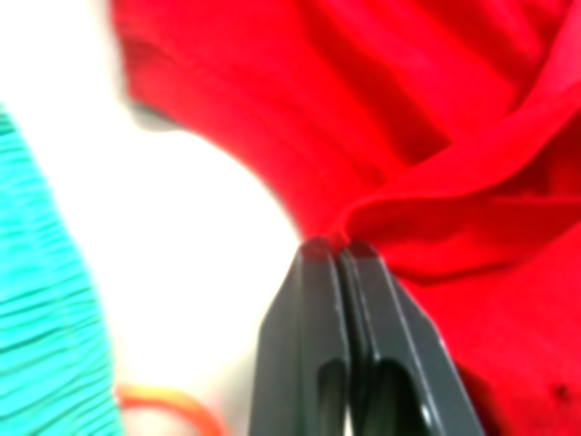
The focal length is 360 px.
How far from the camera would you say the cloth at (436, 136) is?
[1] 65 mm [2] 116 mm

[2] 116 mm

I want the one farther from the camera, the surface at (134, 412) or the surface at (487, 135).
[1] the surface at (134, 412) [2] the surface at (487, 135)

[2] the surface at (487, 135)

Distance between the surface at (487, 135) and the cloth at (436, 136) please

16 mm

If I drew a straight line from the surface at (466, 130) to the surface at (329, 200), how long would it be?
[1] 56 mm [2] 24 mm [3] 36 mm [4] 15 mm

[1] 56 mm

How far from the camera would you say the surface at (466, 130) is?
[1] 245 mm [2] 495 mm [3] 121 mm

[3] 121 mm

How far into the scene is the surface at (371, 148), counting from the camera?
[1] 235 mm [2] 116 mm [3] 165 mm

[2] 116 mm

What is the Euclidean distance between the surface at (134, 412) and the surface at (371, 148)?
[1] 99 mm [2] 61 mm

[1] 99 mm

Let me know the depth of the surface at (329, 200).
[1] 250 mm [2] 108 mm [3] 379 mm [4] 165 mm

[2] 108 mm

